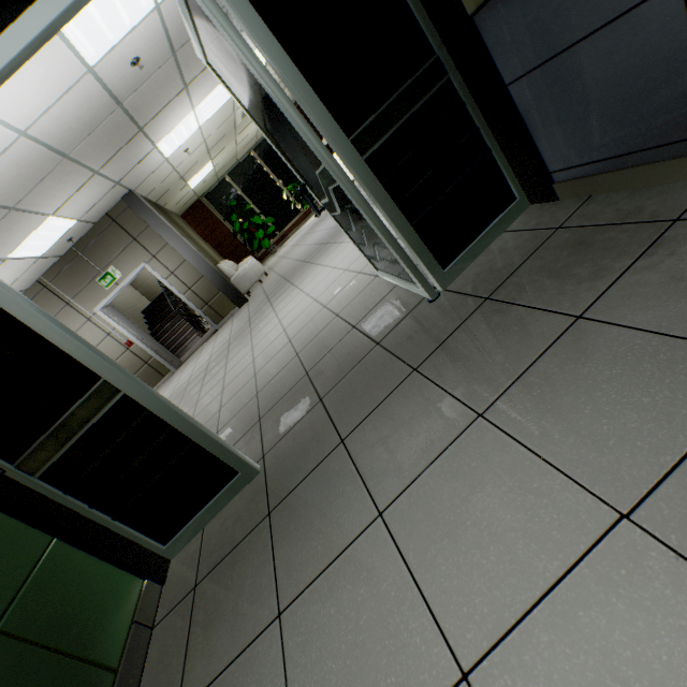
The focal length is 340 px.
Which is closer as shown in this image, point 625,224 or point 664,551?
point 664,551

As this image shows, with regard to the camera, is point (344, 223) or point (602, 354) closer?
point (602, 354)

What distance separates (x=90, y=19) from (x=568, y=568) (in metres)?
5.17

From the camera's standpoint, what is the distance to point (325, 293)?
3885 mm

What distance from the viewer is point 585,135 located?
153 centimetres

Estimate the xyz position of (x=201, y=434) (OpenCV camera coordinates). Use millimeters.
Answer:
(-776, 495, 1873)

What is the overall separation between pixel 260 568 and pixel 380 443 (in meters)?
0.73

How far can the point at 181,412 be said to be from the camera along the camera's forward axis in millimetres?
1845

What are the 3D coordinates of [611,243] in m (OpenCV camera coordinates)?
(1.08, -0.40, 1.38)

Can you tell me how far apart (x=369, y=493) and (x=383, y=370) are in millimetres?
712

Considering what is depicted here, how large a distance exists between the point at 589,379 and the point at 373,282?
7.06 feet

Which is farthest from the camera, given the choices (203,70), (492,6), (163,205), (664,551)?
(163,205)

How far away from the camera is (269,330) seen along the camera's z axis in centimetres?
452

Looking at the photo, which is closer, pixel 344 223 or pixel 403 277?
pixel 403 277

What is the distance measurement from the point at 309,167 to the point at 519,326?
1565 millimetres

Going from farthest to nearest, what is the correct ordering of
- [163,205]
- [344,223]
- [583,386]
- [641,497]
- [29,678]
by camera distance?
[163,205]
[344,223]
[29,678]
[583,386]
[641,497]

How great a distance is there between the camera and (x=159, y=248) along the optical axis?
764 cm

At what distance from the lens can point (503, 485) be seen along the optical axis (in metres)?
0.99

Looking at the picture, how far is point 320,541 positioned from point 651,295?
143 cm

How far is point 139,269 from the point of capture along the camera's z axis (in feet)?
24.9

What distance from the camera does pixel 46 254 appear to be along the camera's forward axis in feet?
21.6

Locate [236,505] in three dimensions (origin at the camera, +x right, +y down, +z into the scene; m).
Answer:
(-0.60, 0.91, 1.95)

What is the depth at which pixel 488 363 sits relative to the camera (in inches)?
54.2
